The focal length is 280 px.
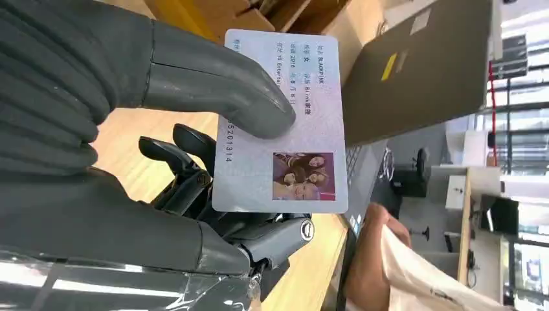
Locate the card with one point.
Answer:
(314, 133)

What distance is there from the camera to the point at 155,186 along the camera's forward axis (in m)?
0.274

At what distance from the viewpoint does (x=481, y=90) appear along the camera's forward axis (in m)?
0.302
